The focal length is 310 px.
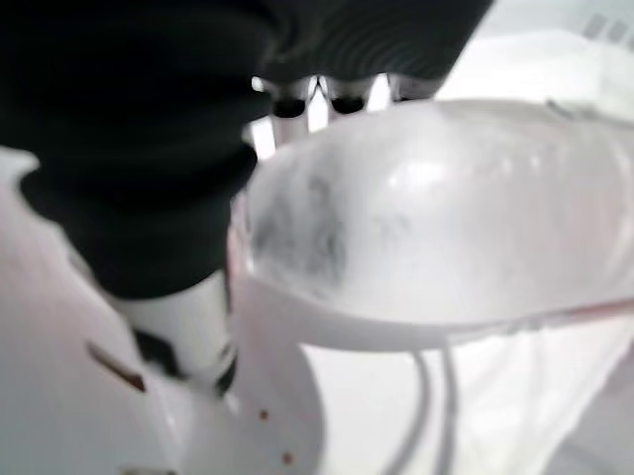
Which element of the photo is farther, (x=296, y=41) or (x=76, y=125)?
(x=296, y=41)

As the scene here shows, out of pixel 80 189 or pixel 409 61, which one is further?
pixel 409 61

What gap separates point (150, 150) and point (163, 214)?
11 millimetres

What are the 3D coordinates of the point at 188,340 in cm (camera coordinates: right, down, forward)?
(-3.0, 2.4, 8.4)

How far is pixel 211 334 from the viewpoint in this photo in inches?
3.49

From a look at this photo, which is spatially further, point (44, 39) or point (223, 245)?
point (223, 245)

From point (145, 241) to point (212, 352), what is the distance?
0.04 meters

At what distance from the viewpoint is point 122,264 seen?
0.07 m

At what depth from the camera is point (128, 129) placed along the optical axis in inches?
1.85

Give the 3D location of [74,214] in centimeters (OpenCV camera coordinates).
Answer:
(-4.1, -0.7, 5.7)

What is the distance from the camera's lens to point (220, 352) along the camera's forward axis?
0.10m

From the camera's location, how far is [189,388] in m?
0.10

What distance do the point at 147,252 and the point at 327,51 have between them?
73mm

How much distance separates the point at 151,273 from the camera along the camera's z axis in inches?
2.75

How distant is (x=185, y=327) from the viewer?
3.19 inches

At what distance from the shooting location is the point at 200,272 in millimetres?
75

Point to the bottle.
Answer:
[436, 209]
